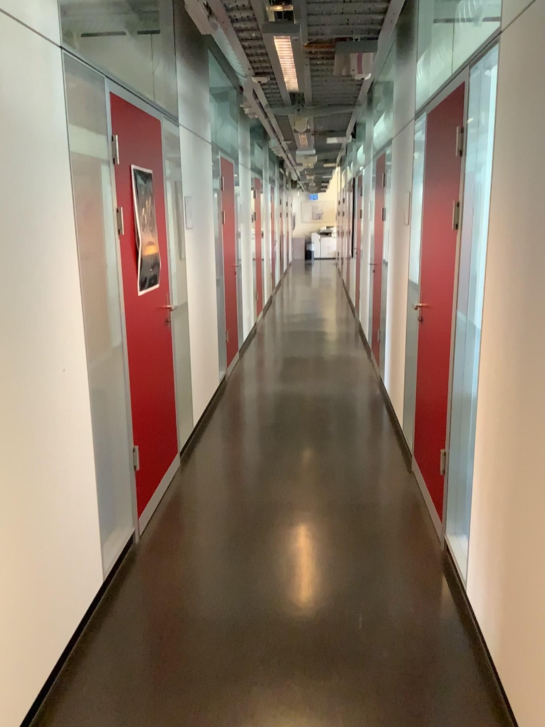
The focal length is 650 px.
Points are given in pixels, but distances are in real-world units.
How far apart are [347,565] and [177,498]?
45.7 inches

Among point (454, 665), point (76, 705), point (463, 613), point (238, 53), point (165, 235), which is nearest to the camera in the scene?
point (76, 705)

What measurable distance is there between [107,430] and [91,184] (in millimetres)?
1066

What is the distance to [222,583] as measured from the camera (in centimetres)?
282

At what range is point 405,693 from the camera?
2172 millimetres

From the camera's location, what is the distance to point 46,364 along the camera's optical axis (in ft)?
6.93

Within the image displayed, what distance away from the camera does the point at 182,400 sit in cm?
441

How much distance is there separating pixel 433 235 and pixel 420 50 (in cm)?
144

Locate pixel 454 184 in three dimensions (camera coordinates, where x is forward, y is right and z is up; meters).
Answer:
(3.14, 0.88, 0.87)

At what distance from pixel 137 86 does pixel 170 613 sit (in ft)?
7.90

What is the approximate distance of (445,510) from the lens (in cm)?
308

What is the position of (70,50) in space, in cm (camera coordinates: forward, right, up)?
(247, -77, 119)

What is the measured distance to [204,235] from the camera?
4.90m

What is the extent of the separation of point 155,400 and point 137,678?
5.32ft

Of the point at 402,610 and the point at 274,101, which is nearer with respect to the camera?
the point at 402,610

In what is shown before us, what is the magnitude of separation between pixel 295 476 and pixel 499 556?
2.01m

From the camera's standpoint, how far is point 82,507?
2494 millimetres

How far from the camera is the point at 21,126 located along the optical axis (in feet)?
6.35

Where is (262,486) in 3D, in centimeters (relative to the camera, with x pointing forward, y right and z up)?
(386, -6, -73)

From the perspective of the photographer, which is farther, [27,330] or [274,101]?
[274,101]

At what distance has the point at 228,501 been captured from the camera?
365cm

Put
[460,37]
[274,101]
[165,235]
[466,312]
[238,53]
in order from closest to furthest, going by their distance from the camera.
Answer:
[466,312] < [238,53] < [460,37] < [165,235] < [274,101]

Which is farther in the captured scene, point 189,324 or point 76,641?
point 189,324
